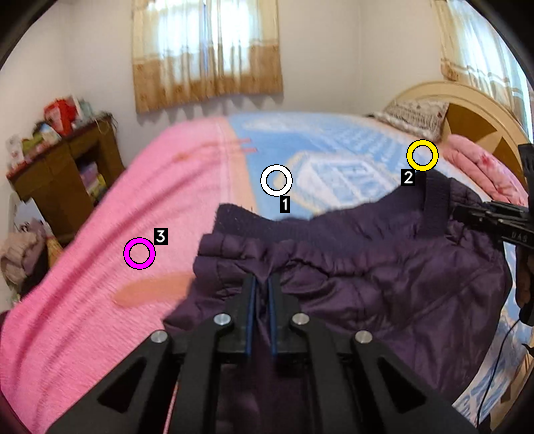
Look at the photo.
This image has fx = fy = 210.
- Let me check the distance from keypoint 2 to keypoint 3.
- About 1137 millimetres.
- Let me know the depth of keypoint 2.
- About 717 millimetres.
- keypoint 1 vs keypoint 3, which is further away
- Keypoint 1.
